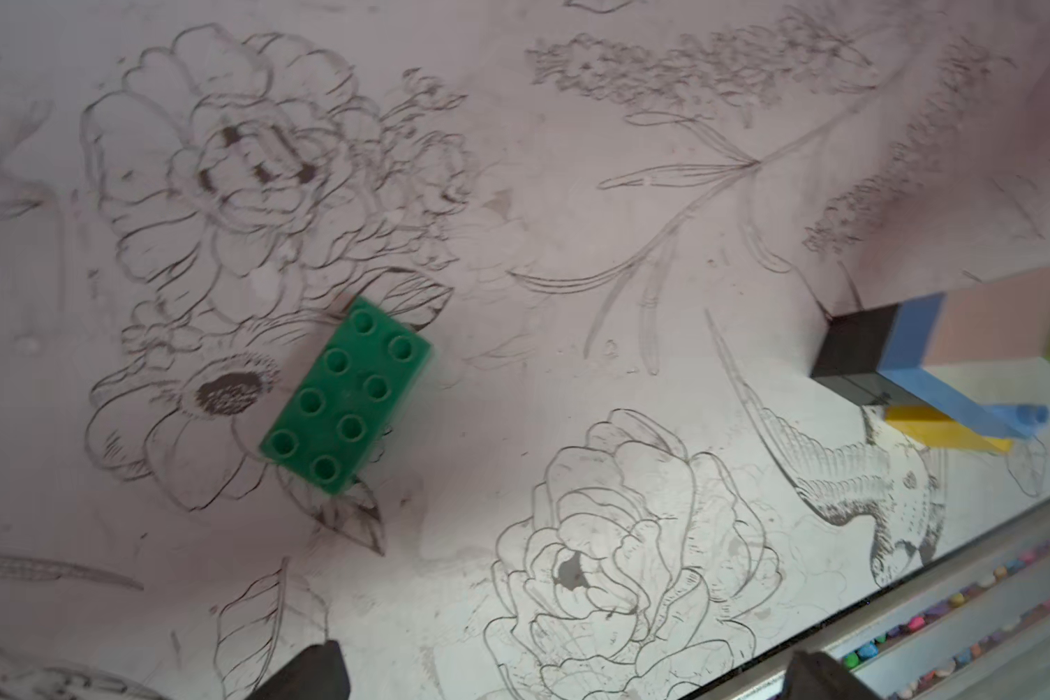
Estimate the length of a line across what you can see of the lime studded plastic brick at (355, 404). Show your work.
Real size ≈ 3.2 cm
Edge pixels: (308, 373), (386, 424)
Size in pixels = √((386 − 308)² + (424 − 373)²) = 93 px
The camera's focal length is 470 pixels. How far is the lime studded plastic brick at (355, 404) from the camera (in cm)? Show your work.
Distance from the camera = focal length × real size ÷ size in pixels = 470 × 3.2 ÷ 93 = 16.2 cm
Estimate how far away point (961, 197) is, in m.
0.25
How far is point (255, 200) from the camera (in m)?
0.18
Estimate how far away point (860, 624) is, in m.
0.24
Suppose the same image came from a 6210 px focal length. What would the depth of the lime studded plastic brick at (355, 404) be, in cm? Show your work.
Distance from the camera = focal length × real size ÷ size in pixels = 6210 × 3.2 ÷ 93 = 213.7 cm
